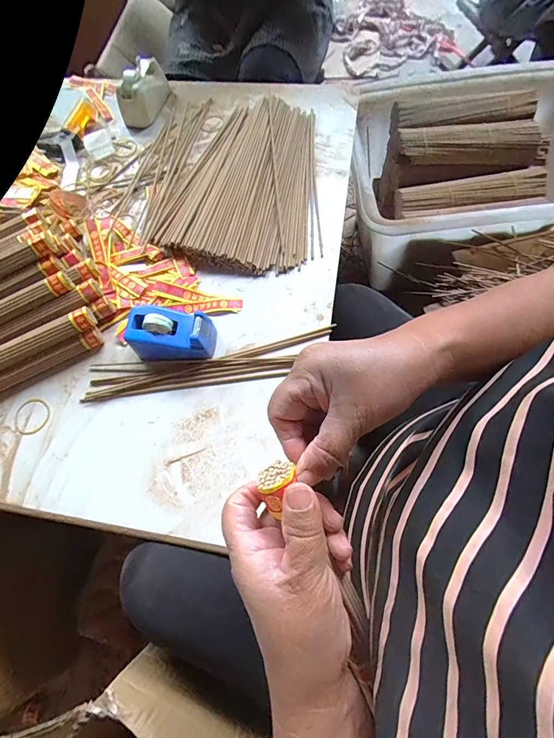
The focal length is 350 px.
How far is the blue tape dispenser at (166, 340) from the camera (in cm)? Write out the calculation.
Edge pixels: (124, 332), (217, 340)
True size: about 11.6 cm
Apparent size = sqrt((217 - 124)^2 + (340 - 332)^2) = 93 px
Depth = focal length * true size / apparent size = 350 * 11.6 / 93 = 43.7 cm
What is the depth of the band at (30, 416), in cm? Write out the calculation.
Edge pixels: (32, 397), (32, 435)
True size: about 4.7 cm
Apparent size = 435 - 397 = 38 px
Depth = focal length * true size / apparent size = 350 * 4.7 / 38 = 43.3 cm
